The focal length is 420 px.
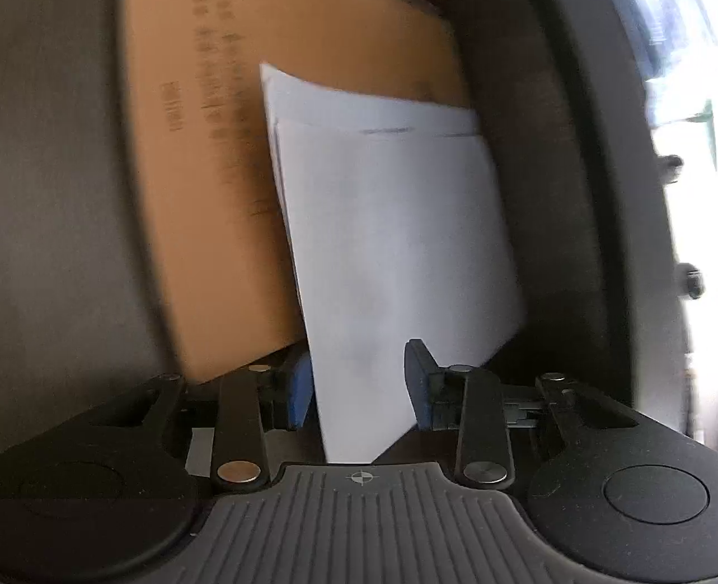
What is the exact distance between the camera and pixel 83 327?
3.92 inches

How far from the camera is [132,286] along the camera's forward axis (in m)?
0.112

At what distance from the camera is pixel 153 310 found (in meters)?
0.117

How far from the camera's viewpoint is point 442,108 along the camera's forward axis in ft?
0.760

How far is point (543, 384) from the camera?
9.0 centimetres

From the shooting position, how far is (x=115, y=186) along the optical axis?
10.7cm

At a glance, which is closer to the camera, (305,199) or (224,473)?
(224,473)

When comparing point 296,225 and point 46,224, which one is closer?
point 46,224

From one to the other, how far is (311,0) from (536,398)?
7.58 inches

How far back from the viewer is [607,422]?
0.073 m

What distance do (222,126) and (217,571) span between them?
13.5 cm

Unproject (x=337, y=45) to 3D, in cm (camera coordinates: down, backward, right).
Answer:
(-11.8, -17.6, -1.1)

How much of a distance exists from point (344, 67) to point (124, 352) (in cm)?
15.7

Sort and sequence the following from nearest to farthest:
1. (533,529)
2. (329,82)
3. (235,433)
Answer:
(533,529) → (235,433) → (329,82)

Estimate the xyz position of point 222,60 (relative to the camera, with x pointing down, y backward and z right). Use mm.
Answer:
(-85, -133, -52)

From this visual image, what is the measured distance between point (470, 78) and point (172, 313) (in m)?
0.265

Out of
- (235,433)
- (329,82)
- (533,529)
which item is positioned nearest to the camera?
(533,529)

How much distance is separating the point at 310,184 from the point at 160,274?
2.44 inches

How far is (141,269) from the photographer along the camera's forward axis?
11.4cm

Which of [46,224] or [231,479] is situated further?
[46,224]

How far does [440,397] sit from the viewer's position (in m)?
0.100

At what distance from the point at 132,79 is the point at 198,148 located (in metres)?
0.034

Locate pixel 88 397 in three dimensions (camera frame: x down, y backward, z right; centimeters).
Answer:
(3.1, -10.0, -7.8)
